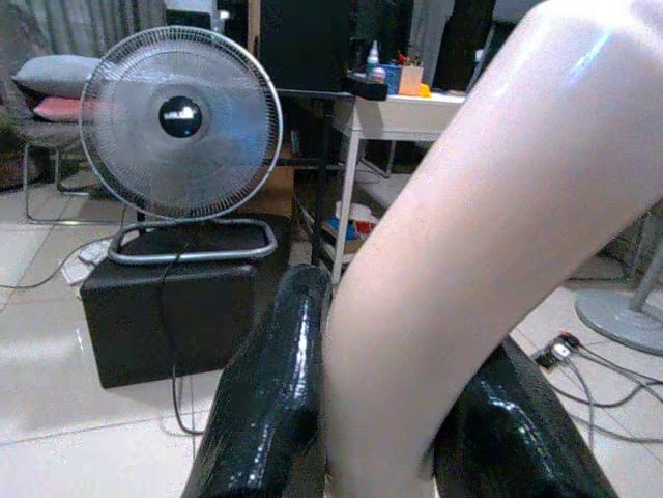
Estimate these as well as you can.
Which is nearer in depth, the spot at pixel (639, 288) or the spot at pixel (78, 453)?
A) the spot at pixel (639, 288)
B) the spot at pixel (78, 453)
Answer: B
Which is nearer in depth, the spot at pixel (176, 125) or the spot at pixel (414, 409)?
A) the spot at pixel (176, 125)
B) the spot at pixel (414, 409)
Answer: B
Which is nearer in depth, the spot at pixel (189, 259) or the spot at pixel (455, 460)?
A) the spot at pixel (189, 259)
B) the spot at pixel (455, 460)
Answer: B
